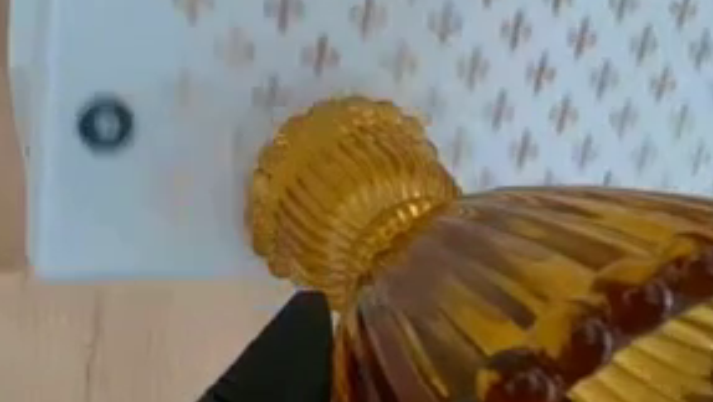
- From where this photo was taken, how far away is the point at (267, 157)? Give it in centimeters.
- 14.1 centimeters
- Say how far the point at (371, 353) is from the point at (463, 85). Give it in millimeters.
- 83 millimeters
